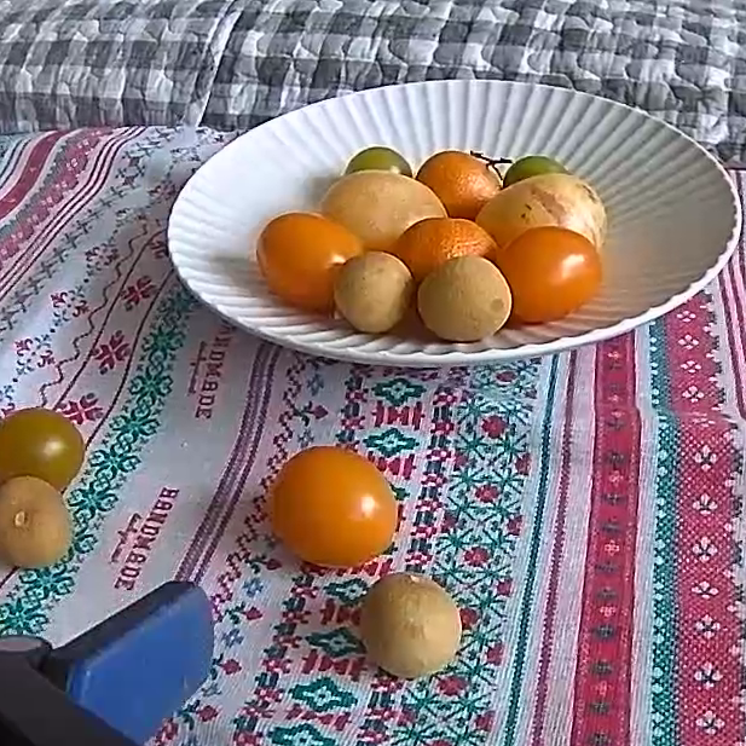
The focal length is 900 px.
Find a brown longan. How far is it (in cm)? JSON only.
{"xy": [29, 519], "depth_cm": 23.3}
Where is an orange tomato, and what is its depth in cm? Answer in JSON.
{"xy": [335, 505], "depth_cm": 23.7}
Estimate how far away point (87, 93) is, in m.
0.452
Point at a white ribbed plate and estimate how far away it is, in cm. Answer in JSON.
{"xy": [669, 184], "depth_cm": 35.4}
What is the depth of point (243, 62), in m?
0.453
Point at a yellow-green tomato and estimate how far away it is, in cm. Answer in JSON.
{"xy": [38, 449], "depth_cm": 25.4}
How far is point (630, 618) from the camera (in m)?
0.231
